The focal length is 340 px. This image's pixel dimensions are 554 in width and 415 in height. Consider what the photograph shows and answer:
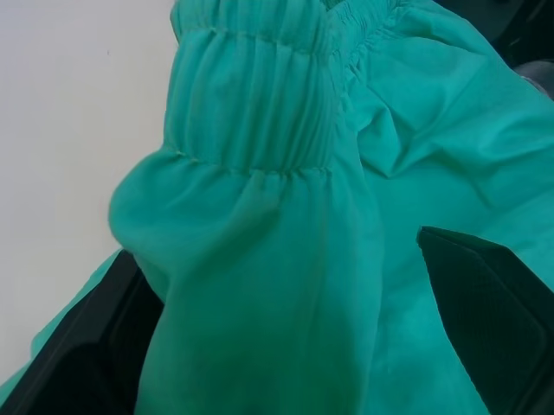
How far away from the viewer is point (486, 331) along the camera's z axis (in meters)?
0.072

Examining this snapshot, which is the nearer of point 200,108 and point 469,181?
point 200,108

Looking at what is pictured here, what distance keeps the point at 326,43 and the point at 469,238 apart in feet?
0.192

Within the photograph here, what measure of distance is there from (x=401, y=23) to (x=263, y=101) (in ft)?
0.375

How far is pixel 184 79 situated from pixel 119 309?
4.5cm

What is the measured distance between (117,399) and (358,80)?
128 millimetres

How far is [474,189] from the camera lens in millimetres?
141

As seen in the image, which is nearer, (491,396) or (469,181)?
(491,396)

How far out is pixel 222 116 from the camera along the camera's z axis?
66 mm

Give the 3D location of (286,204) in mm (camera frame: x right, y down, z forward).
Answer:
(2, -1, 71)

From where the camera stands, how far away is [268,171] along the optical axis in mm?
71

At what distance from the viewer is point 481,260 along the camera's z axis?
0.238 ft

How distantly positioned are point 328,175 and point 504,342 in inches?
1.98

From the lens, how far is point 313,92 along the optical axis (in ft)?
0.240

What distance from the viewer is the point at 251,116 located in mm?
67

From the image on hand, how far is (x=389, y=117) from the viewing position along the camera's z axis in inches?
5.25

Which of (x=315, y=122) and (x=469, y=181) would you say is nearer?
(x=315, y=122)

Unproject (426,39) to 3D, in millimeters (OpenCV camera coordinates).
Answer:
(64, -73, 145)

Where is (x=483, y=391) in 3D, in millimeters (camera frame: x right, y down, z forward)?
(45, 40, 74)

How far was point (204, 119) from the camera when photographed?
66 mm
